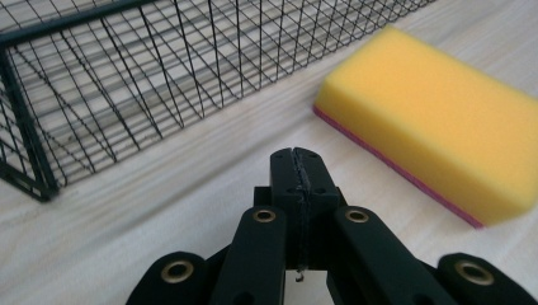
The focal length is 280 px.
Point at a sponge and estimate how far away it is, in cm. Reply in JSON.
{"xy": [438, 127], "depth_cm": 13.6}
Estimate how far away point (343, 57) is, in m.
0.199
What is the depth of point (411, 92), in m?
0.147
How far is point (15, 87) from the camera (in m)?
0.169
